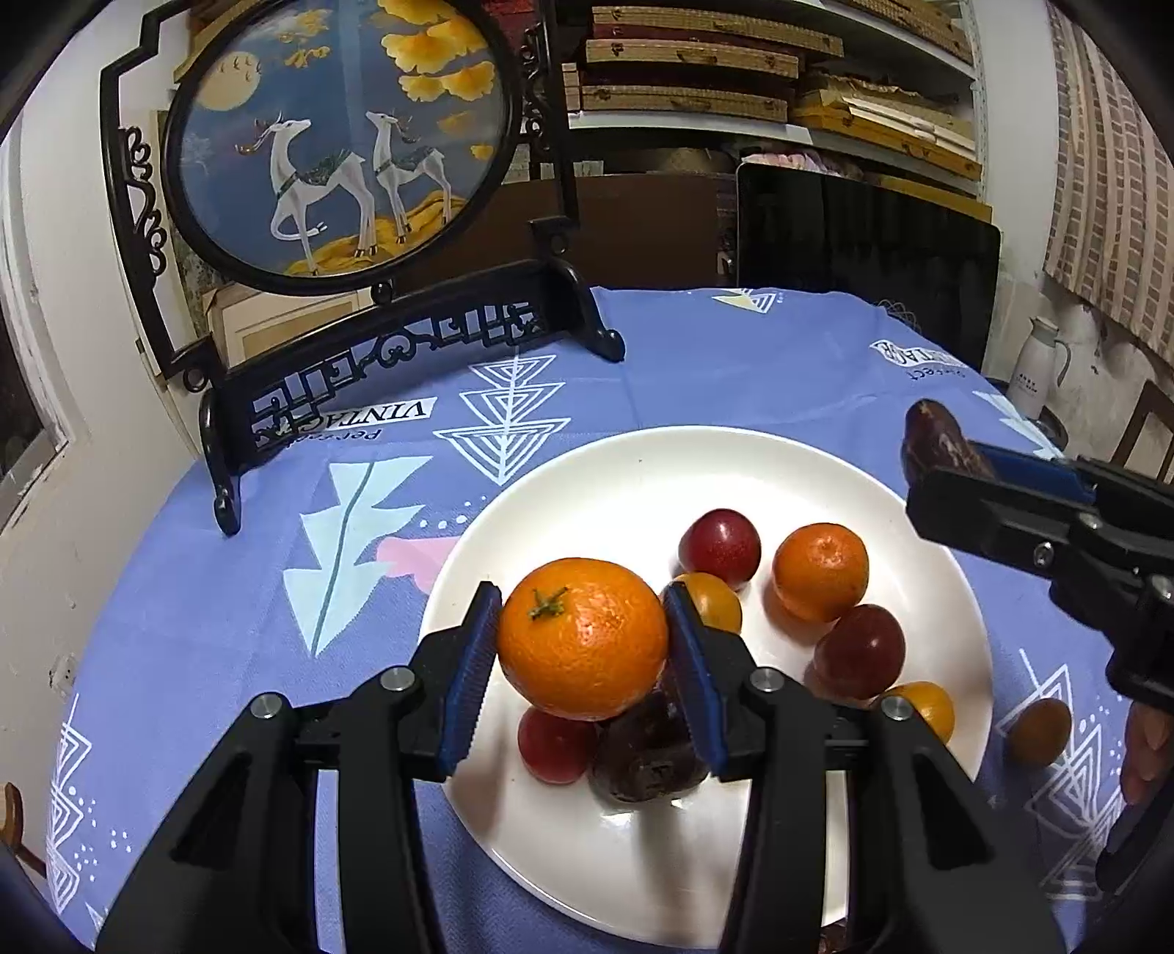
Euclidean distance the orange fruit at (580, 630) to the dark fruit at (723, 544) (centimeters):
10.7
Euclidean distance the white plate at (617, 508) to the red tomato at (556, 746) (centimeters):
13.8
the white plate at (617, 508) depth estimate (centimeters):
24.6
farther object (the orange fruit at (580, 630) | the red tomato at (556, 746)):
red tomato
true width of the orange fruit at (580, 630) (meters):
0.041
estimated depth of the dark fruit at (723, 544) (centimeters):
18.6
